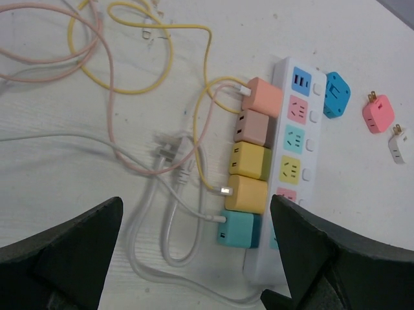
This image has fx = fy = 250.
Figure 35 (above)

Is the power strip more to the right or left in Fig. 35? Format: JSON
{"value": "right"}

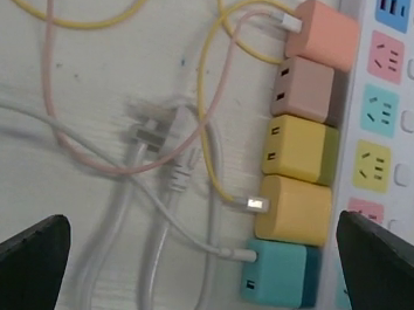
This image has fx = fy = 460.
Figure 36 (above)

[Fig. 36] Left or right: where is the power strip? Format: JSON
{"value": "right"}

